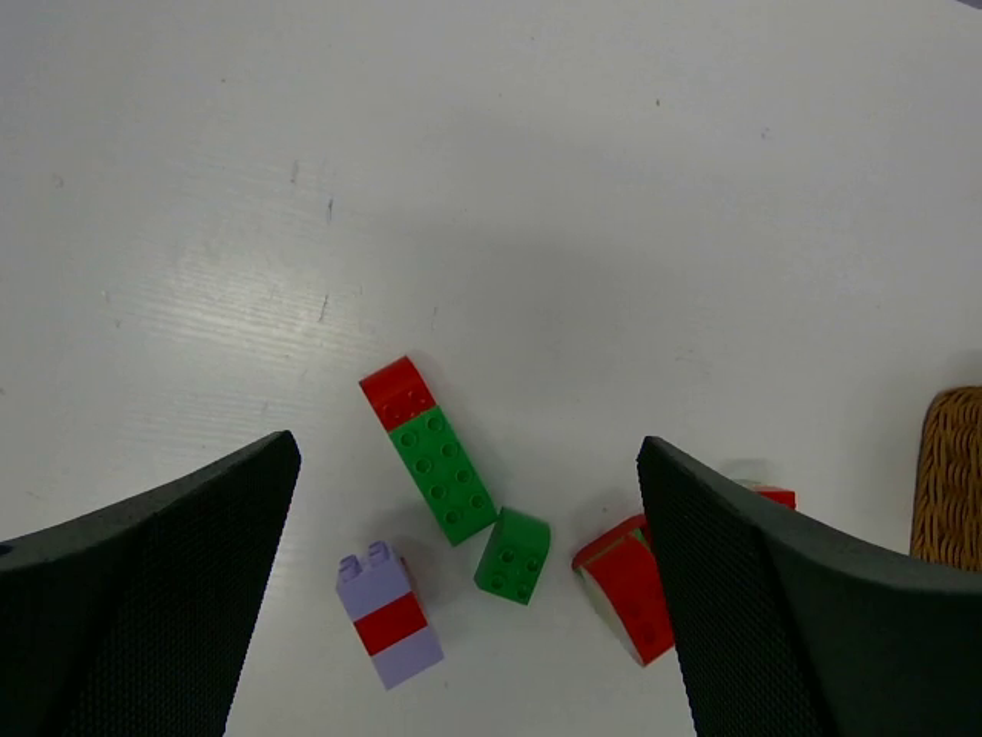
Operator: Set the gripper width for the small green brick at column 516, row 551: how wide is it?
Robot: 3.5 cm
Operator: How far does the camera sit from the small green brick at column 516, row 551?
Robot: 34.7 cm
